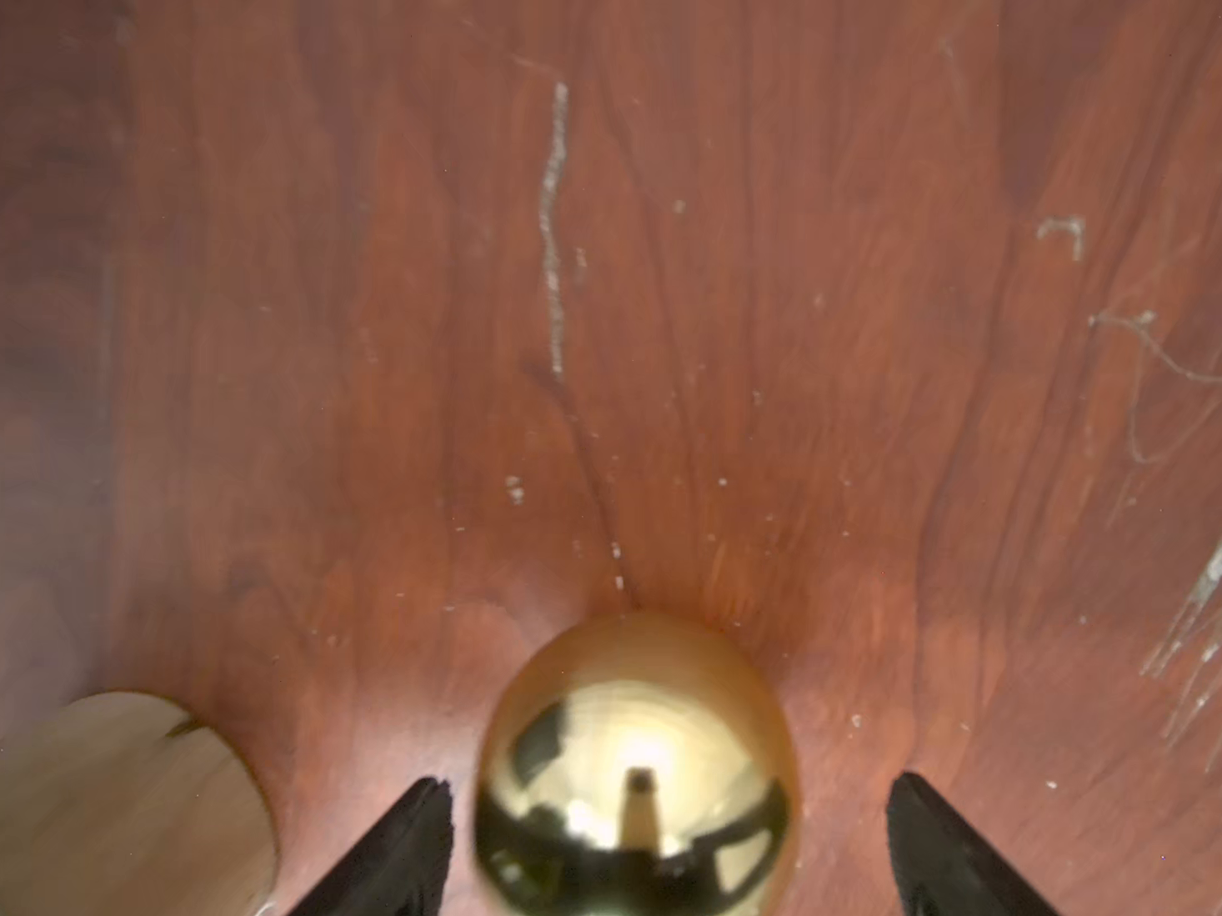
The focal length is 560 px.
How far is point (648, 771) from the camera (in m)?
0.09
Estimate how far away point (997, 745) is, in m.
0.12
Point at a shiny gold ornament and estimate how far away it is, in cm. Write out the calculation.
Location: (634, 768)
Edge pixels: (477, 800), (796, 809)
Apparent size = sqrt((796 - 477)^2 + (809 - 800)^2) = 319 px
Physical size: about 5.3 cm
Distance = focal length * physical size / apparent size = 560 * 5.3 / 319 = 9.3 cm
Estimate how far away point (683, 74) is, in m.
0.10
